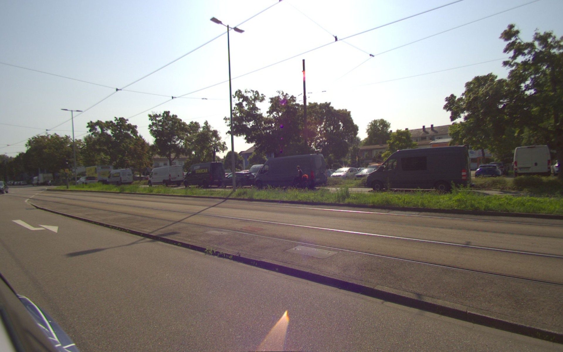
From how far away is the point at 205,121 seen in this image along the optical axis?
34.1 metres

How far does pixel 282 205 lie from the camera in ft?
39.9

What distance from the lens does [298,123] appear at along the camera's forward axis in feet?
88.7

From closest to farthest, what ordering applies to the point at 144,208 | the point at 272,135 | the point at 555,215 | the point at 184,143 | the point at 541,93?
the point at 555,215 < the point at 144,208 < the point at 541,93 < the point at 272,135 < the point at 184,143

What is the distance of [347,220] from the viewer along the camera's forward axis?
814 centimetres

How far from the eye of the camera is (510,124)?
17480 millimetres

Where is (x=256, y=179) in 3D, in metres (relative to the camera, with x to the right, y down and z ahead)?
(-1.83, 0.42, 25.88)

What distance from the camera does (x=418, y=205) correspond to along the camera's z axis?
969 cm

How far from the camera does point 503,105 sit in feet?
56.0

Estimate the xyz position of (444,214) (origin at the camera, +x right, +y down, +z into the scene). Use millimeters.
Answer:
(4890, 1117, 8575)

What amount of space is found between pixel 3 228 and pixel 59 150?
3082 inches

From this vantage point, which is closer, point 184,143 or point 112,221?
point 112,221

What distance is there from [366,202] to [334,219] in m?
3.07

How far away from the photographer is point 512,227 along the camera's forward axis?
650 centimetres

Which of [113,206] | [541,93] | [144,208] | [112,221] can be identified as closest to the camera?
[112,221]

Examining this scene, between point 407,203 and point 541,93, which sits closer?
point 407,203

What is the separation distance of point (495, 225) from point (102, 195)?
2413 centimetres

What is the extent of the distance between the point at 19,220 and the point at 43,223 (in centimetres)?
181

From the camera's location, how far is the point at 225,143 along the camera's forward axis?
3652 cm

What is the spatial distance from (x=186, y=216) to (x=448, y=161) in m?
14.0

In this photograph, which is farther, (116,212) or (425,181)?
(425,181)

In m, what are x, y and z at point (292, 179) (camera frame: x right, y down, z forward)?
(1.22, 0.34, 22.92)

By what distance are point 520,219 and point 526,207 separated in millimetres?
885
